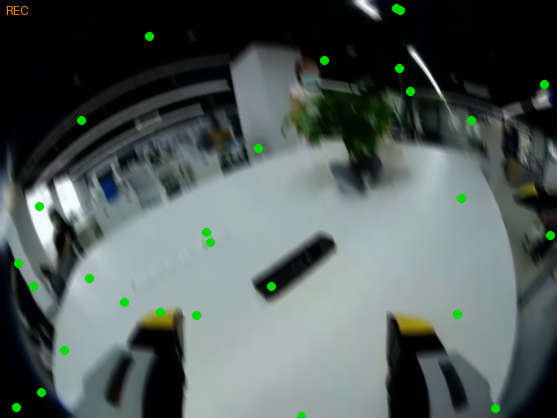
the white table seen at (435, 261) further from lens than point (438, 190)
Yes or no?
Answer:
no
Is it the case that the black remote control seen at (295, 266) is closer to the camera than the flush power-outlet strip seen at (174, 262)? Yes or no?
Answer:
yes
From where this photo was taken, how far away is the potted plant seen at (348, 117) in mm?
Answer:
around 452 mm
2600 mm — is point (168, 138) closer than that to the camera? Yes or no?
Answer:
no
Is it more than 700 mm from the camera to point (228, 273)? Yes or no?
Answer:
no
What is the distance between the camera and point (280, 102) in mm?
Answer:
around 2360 mm
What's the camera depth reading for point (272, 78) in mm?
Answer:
around 2134 mm
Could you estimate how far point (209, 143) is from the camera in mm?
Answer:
around 2517 mm
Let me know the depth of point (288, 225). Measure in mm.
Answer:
around 395 mm
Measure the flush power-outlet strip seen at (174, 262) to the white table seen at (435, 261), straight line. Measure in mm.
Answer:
around 506 mm
